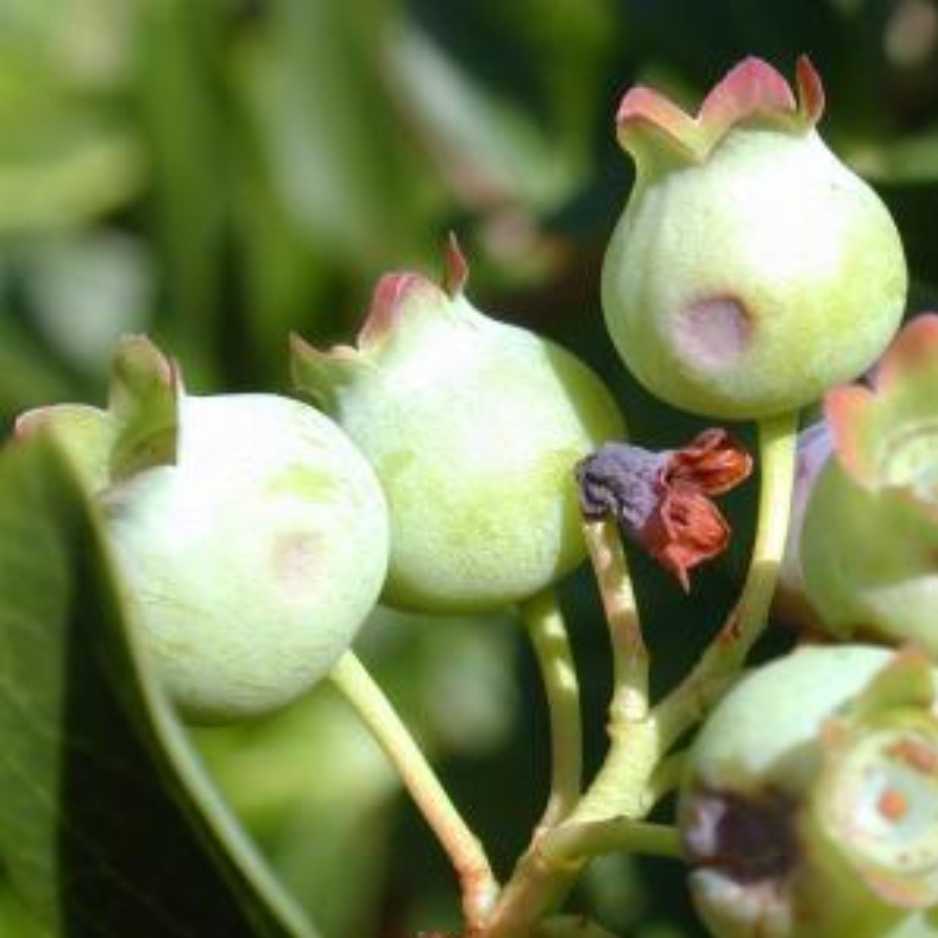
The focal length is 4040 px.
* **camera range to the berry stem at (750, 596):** 13 centimeters
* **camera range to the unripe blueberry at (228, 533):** 13 centimeters
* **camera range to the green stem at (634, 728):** 13 centimeters
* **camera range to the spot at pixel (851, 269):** 13 centimeters
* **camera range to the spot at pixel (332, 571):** 13 centimeters
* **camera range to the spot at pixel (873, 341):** 14 centimeters
